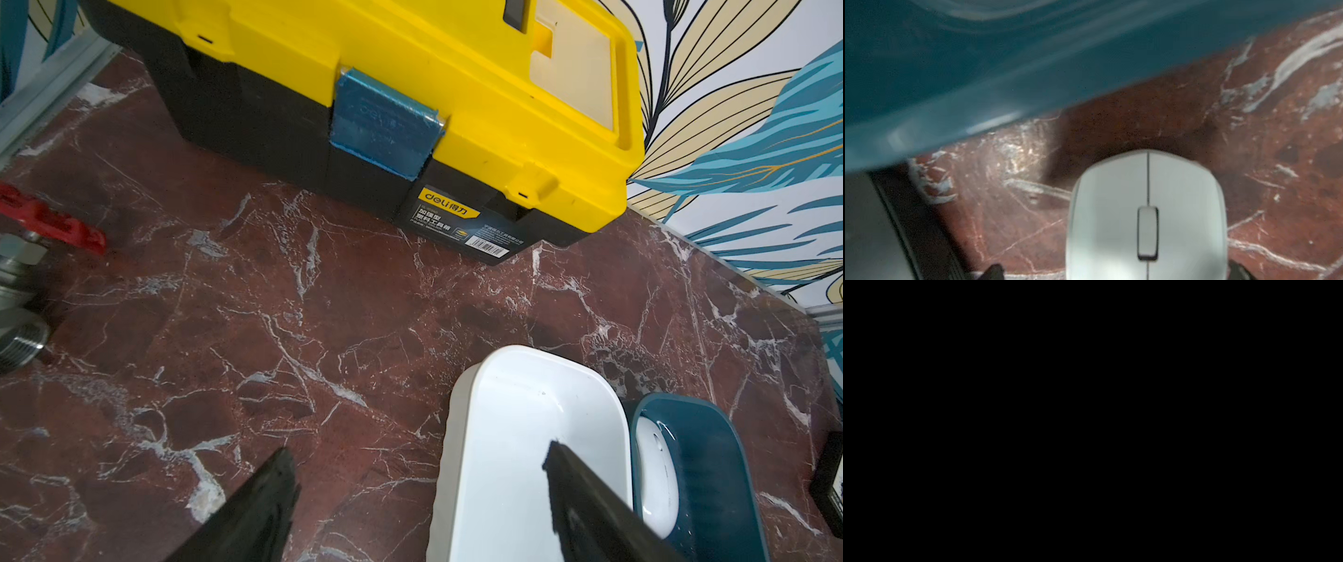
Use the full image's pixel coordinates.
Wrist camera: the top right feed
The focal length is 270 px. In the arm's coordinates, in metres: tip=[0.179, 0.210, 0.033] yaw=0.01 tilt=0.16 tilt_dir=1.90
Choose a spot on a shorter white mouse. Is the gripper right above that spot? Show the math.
Shorter white mouse: at (1146, 262)
Going straight down, the gripper lands at: (1117, 279)
Gap right in the image ≈ 0.010 m
Gap up in the image ≈ 0.008 m
Image right, in the arm's axes = (cos(yaw), sin(yaw)) = (cos(0.01), sin(0.01)) = (1.000, 0.010)
Image up, in the arm's axes = (-sin(yaw), cos(yaw)) = (-0.010, 1.000)
Move = gap right × image right + gap up × image up = 0.010 × (1.000, 0.010) + 0.008 × (-0.010, 1.000) = (0.010, 0.008) m
Goal = tip + move = (0.179, 0.210) + (0.010, 0.008) = (0.189, 0.218) m
Distance to move = √(0.010² + 0.008²) = 0.013 m
Lined up (within 0.02 m)? 0.013 < 0.02, so yes
